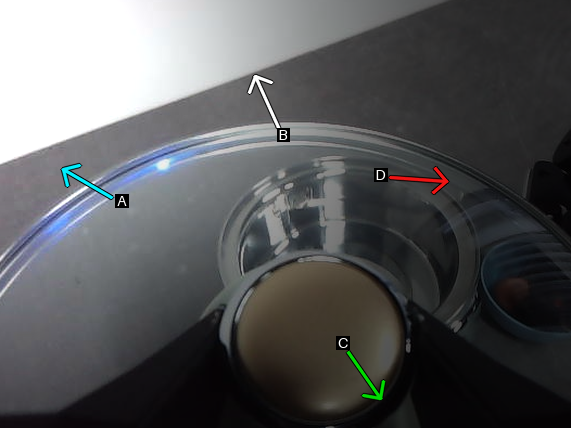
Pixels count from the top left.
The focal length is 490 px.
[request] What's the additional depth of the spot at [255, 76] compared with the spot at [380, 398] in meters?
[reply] Approx. 0.812 m.
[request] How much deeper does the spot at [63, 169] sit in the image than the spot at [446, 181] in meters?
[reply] Approx. 0.596 m.
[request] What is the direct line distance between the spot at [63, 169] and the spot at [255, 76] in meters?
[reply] Approx. 0.362 m.
